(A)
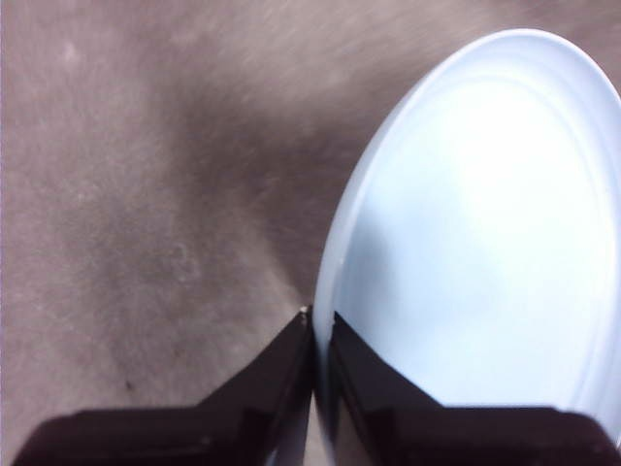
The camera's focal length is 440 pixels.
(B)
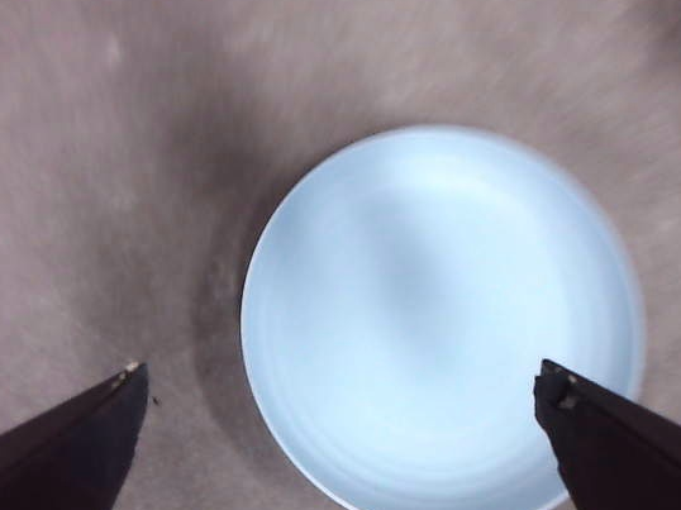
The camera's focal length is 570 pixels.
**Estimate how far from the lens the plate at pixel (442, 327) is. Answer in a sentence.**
From the viewpoint of this photo, the plate at pixel (442, 327) is 12.2 inches away.

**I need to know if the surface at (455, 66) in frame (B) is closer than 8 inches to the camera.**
nope

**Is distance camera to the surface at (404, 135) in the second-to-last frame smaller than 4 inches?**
nope

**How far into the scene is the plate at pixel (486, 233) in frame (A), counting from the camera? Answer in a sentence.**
Relative to the camera, the plate at pixel (486, 233) in frame (A) sits at a depth of 7.0 inches.

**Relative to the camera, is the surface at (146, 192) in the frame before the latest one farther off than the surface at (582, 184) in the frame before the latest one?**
yep

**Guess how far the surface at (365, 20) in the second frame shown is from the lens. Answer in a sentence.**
In camera coordinates, the surface at (365, 20) in the second frame shown has a depth of 14.4 inches.

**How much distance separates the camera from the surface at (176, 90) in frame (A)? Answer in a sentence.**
In camera coordinates, the surface at (176, 90) in frame (A) has a depth of 10.9 inches.

